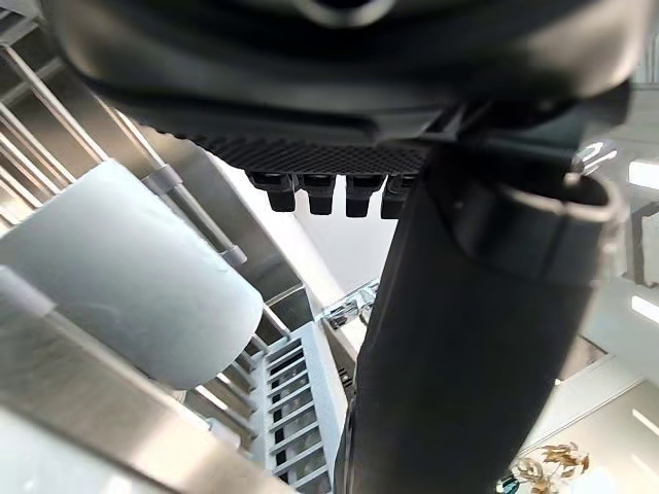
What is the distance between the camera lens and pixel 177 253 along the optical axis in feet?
0.555

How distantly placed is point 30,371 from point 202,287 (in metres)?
0.102

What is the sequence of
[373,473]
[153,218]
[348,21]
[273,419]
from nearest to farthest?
1. [348,21]
2. [373,473]
3. [153,218]
4. [273,419]

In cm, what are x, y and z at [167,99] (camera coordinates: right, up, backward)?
(-2.7, 2.5, -4.7)

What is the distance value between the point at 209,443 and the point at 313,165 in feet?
0.363

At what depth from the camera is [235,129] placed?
53 mm

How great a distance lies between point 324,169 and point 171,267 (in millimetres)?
121

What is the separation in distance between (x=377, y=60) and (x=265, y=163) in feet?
0.156

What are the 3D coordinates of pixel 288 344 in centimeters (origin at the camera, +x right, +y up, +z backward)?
(-6.7, -9.6, -36.4)

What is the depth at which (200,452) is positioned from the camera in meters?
0.110

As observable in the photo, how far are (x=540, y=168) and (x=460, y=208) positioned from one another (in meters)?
0.014

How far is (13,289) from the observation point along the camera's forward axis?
117 mm

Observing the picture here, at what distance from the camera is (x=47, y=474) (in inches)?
2.62

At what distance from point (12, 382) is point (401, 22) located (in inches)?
4.26

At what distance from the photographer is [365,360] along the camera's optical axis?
69mm

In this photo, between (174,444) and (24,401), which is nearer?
(24,401)

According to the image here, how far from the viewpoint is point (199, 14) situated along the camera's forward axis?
0.121 feet

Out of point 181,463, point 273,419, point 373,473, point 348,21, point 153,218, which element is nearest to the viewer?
point 348,21

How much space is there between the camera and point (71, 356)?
89 mm

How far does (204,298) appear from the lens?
176 mm

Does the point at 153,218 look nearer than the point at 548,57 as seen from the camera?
No

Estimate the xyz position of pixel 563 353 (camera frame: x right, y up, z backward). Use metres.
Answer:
(0.033, -0.014, -0.047)

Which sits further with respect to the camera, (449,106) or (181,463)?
(181,463)
